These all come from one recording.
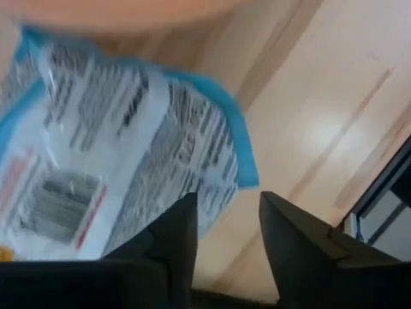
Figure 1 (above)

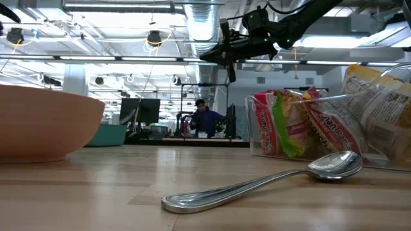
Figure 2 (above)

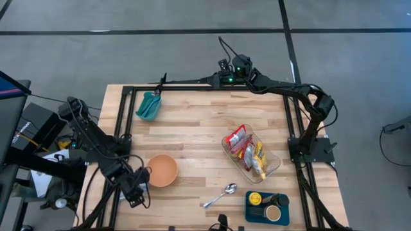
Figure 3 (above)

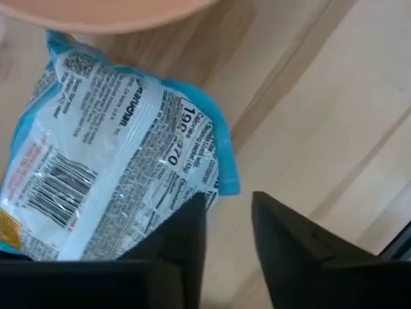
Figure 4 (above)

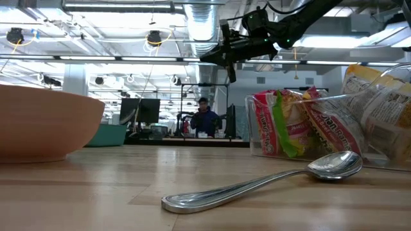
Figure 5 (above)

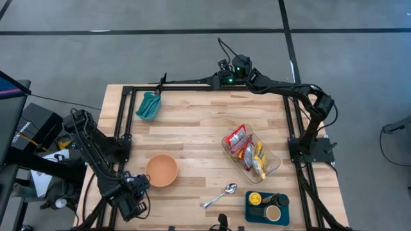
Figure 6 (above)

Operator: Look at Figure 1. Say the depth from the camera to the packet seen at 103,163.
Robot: Depth: 109 millimetres.
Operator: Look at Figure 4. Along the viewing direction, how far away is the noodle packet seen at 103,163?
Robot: It's about 125 millimetres away.
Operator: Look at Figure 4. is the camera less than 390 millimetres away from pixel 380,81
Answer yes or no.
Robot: yes
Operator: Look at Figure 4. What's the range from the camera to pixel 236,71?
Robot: Pixel 236,71 sits about 160 millimetres away.
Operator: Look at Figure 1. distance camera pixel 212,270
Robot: Approximately 214 millimetres.
